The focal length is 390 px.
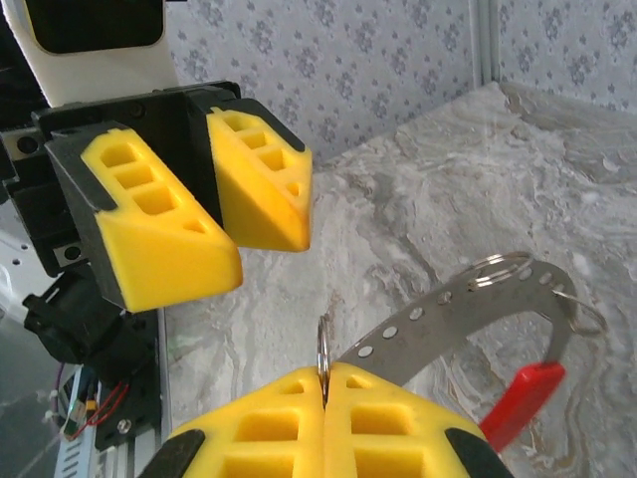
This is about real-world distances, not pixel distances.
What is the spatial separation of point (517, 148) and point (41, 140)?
0.595 m

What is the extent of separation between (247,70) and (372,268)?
40.5cm

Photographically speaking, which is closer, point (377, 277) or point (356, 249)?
point (377, 277)

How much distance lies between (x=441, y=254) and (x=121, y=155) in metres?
0.401

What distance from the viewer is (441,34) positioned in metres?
0.738

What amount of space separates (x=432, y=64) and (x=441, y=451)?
2.713 ft

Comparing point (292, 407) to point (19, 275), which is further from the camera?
point (19, 275)

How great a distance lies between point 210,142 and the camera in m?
0.147

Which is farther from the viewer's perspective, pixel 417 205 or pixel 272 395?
pixel 417 205

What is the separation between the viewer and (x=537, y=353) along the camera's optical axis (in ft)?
1.115

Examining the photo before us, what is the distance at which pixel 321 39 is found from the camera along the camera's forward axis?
666 mm

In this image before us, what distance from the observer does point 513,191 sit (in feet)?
1.657

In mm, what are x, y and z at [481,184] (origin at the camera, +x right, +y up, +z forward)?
(223, 76, 536)

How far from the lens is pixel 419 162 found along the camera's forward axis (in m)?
0.624

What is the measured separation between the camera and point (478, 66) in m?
0.791

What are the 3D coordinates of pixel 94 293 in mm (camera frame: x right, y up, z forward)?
(-230, -55, 392)

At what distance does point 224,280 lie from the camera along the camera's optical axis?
10.9 cm

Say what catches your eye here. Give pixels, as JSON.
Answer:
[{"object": "curved grey perforated metal band", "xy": [463, 310]}]
